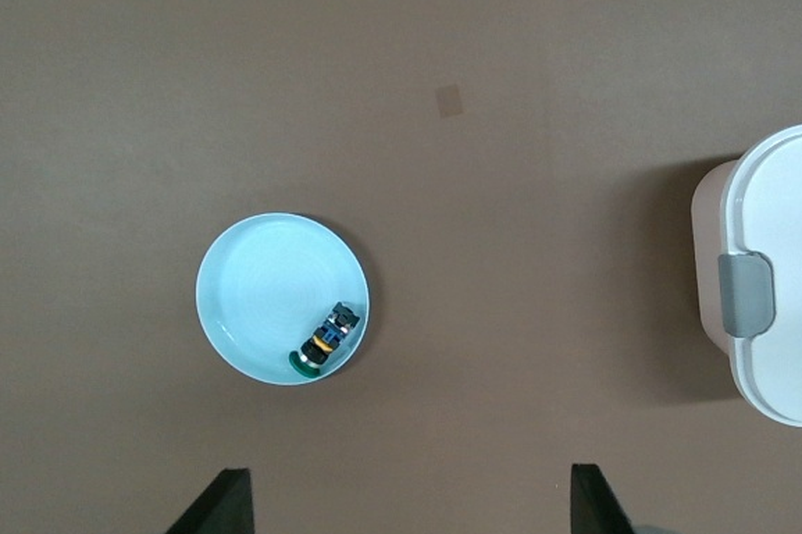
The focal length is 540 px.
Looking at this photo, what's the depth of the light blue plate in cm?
approximately 58.0 cm
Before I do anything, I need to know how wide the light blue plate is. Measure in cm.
approximately 18.6 cm
